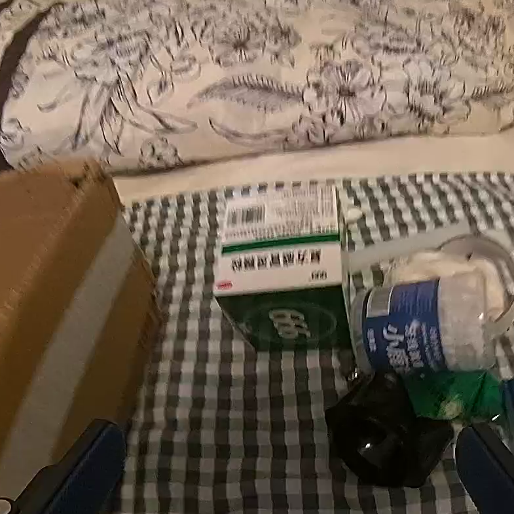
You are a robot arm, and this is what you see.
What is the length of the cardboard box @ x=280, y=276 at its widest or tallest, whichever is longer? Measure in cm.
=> around 11.2 centimetres
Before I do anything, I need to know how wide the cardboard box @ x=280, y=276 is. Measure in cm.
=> About 7.6 centimetres across.
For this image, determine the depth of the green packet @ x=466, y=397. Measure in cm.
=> 23.5 centimetres.
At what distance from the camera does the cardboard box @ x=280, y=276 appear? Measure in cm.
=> Approximately 22.9 centimetres.
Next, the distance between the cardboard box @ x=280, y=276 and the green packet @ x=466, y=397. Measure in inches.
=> About 5.5 inches apart.
